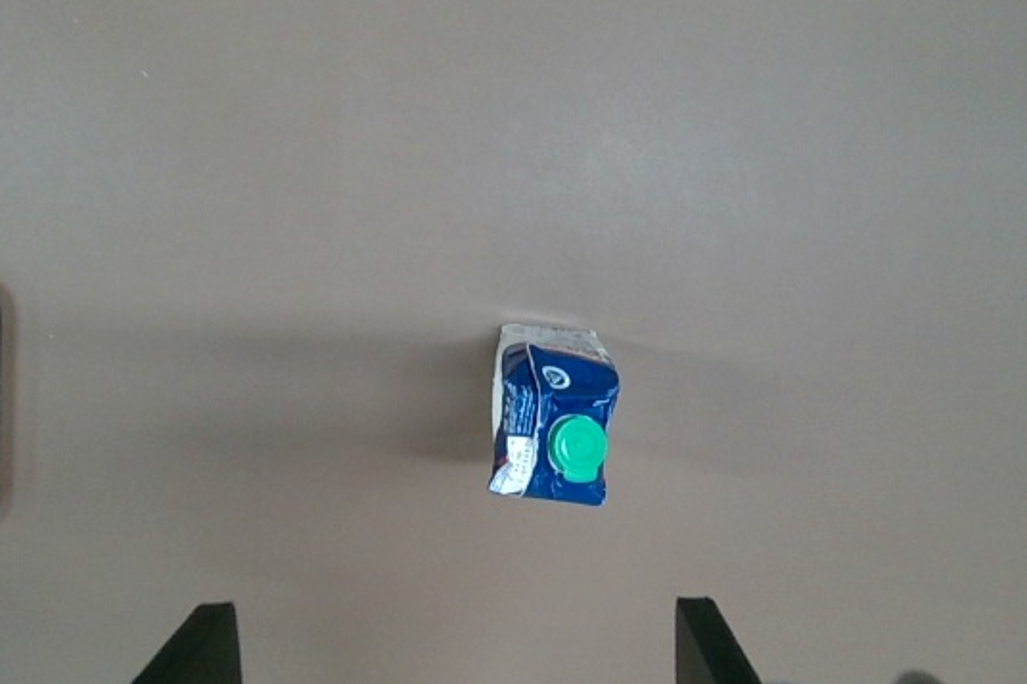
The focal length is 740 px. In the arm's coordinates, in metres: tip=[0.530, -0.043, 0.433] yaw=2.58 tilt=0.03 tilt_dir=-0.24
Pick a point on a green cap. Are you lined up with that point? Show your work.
Green cap: pixel (575, 435)
Going straight down, the gripper lands at: (498, 384)
Error right in the picture ≈ 0.043 m
Error up in the picture ≈ -0.023 m
Picture right, in the arm's axes = (cos(yaw), sin(yaw)) = (cos(2.58), sin(2.58)) = (-0.846, 0.533)
Picture up, in the arm's axes = (-sin(yaw), cos(yaw)) = (-0.533, -0.846)
Move = error right × picture right + error up × picture up = 0.043 × (-0.846, 0.533) + (-0.023) × (-0.533, -0.846) = (-0.024, 0.042) m
New position = tip + move = (0.530, -0.043) + (-0.024, 0.042) = (0.506, -0.001) m
Distance to move = √((-0.024)² + 0.042²) = 0.048 m
Lined up (within 0.02 m)? 0.048 ≥ 0.02, so no
